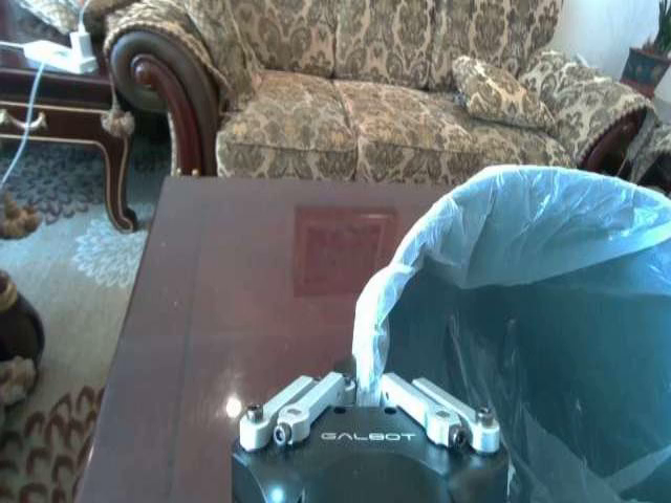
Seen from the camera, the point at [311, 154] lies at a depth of 1.32 metres.
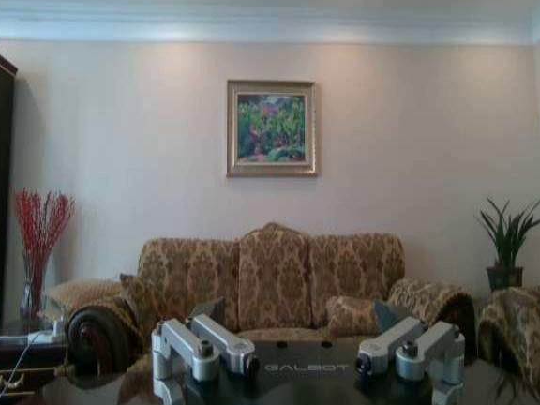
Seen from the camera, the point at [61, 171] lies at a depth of 2.69 metres.
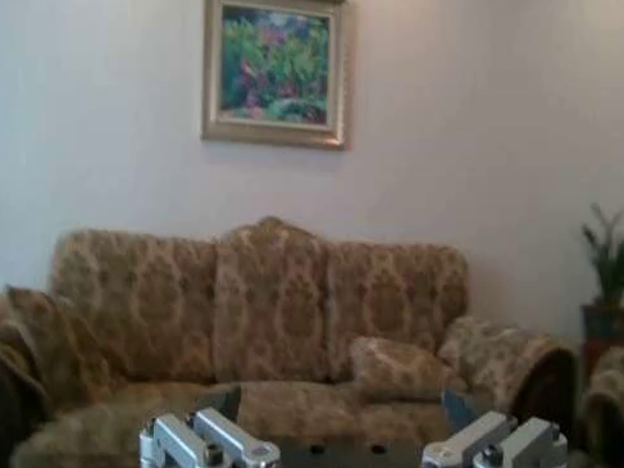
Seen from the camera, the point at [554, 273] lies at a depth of 2.58 metres.
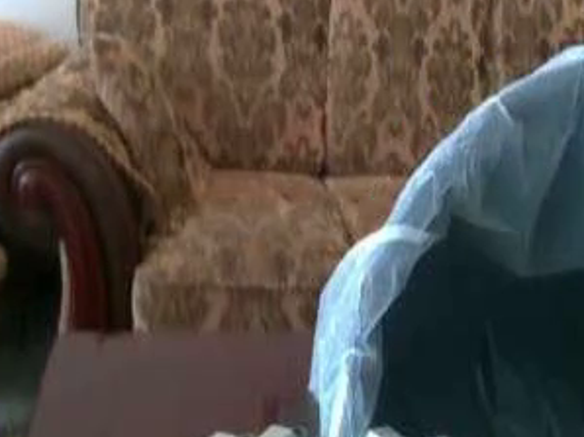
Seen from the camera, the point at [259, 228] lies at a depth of 1.56 metres.
